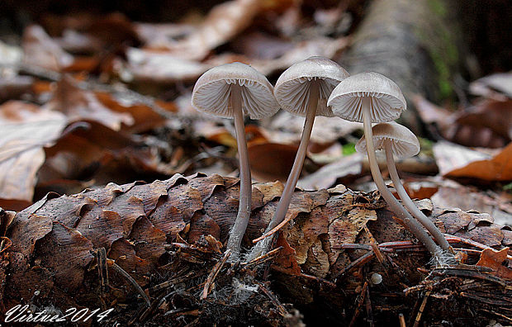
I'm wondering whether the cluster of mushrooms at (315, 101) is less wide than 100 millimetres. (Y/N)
Y.
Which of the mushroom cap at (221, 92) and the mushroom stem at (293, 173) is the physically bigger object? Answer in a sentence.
When sizing up the mushroom cap at (221, 92) and the mushroom stem at (293, 173), the larger one is the mushroom stem.
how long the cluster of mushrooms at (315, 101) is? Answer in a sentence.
The actual length of the cluster of mushrooms at (315, 101) is close to 71 millimetres.
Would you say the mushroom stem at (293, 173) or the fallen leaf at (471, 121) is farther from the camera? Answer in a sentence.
Of the mushroom stem at (293, 173) and the fallen leaf at (471, 121), the one with the larger depth is the fallen leaf.
